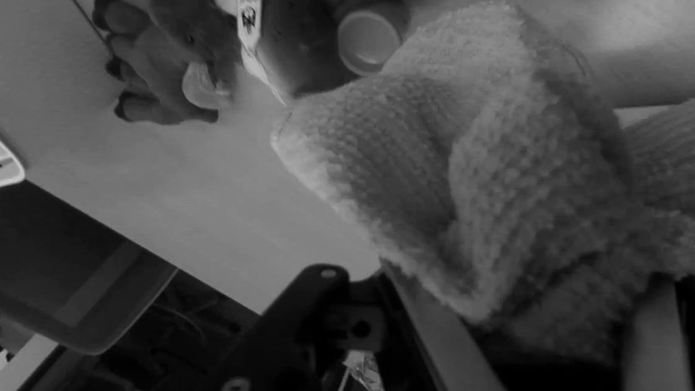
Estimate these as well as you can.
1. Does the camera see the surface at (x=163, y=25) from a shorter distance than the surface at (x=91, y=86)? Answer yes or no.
yes
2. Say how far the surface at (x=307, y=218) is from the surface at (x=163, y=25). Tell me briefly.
Approximately 29.6 centimeters.
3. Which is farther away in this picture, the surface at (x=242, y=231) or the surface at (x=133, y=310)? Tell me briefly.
The surface at (x=133, y=310) lies farther out.
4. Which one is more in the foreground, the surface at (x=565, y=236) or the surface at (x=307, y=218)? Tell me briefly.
The surface at (x=565, y=236) is closest.
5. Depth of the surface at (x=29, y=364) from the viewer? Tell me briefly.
226.2 centimeters, roughly.
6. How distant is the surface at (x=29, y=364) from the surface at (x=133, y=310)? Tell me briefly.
Approximately 194.9 centimeters.
